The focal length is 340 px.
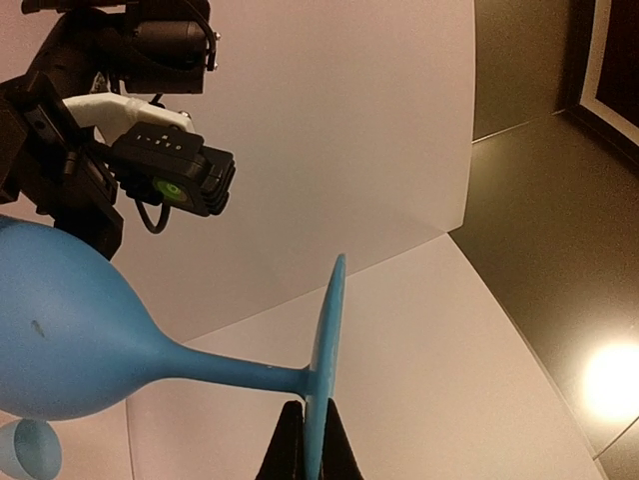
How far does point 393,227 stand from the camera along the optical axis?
0.745 metres

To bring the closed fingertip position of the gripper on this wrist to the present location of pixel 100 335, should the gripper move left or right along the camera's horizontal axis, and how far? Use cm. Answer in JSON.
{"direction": "left", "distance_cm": 6.1}

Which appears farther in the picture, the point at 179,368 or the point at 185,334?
the point at 185,334

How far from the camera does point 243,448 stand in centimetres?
61.3

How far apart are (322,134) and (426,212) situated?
1.126ft

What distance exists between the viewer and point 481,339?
64.6 cm

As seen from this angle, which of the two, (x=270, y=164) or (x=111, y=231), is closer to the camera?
(x=111, y=231)

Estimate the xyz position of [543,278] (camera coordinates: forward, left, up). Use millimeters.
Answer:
(741, -592, -97)

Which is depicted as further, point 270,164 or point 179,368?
point 270,164

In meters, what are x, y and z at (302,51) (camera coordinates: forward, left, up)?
(0.425, 0.015, 0.260)

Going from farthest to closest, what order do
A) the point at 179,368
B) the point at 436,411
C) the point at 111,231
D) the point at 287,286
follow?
the point at 287,286
the point at 436,411
the point at 111,231
the point at 179,368

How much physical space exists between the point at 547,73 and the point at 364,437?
54.30 inches

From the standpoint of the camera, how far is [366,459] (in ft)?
1.814

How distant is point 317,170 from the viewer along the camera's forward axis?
0.577m

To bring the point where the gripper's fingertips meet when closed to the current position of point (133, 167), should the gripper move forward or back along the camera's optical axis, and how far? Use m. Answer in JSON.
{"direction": "forward", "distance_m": 0.040}

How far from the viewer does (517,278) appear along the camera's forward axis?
2.497ft

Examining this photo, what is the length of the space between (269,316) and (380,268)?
29.1 cm

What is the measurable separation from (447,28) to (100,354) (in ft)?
1.952

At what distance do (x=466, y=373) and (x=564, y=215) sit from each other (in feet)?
1.993

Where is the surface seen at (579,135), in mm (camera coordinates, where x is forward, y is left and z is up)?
(1033, -1057, 416)

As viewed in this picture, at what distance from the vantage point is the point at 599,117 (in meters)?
1.010

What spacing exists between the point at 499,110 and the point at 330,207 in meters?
0.883

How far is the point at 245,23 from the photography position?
1.227 ft

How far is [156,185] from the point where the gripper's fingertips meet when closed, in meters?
0.116

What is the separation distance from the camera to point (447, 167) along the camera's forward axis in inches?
26.36

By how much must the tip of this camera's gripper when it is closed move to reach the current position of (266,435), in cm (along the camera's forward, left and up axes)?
(53.0, 9.5, -34.7)

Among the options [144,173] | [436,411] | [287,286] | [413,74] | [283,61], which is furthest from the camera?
[287,286]
